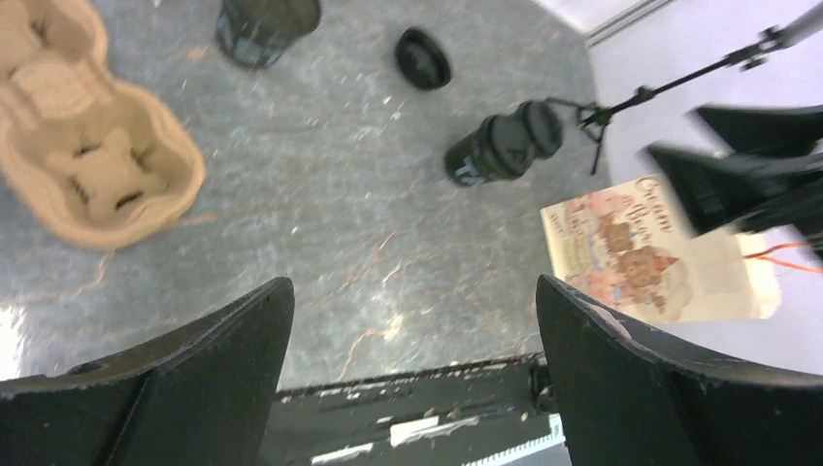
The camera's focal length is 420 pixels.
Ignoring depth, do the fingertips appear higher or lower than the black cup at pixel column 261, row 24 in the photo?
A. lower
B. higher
A. lower

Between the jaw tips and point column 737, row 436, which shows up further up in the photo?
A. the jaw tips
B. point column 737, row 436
A. the jaw tips

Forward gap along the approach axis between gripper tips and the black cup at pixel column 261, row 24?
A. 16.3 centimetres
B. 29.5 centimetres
B. 29.5 centimetres

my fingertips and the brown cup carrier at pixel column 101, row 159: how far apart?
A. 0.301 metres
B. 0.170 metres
A. 0.301 metres

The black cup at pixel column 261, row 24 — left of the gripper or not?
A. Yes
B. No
A. Yes

